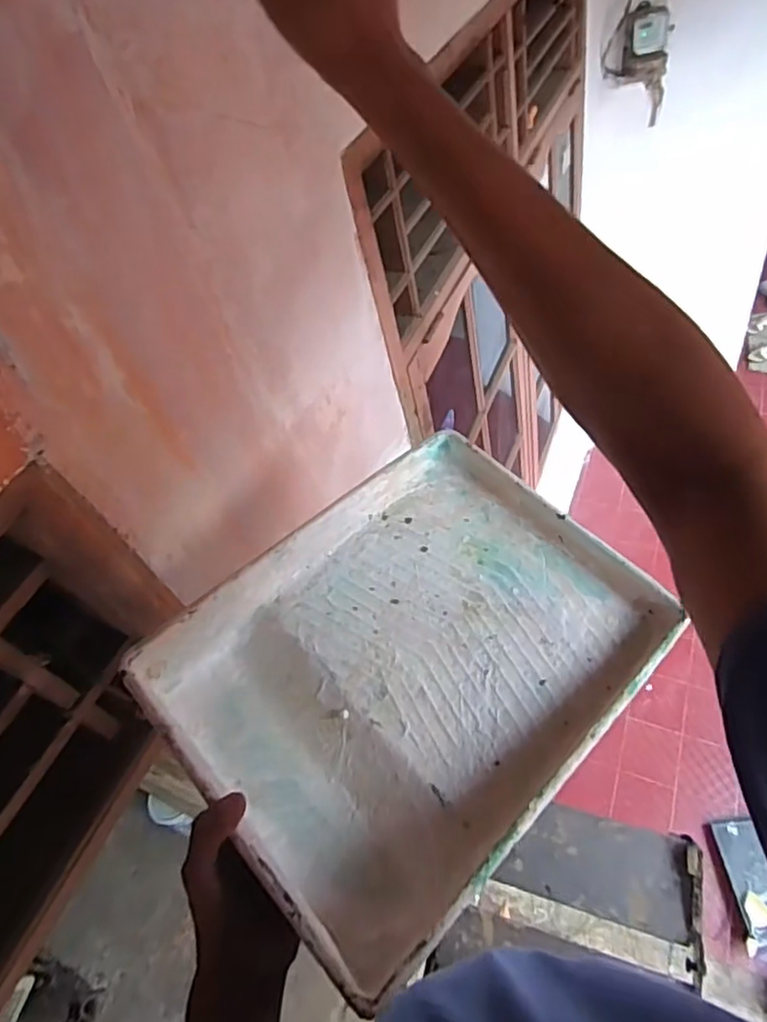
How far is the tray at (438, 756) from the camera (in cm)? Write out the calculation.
Opposite edges: (251, 870), (651, 577)
Real span ~ 39.6 cm
Span in the image = sqrt((651 - 251)**2 + (870 - 577)**2) = 496 px
Focal length ~ 630 px
Depth = focal length * real span / span in the image = 630 * 39.6 / 496 = 50.3 cm
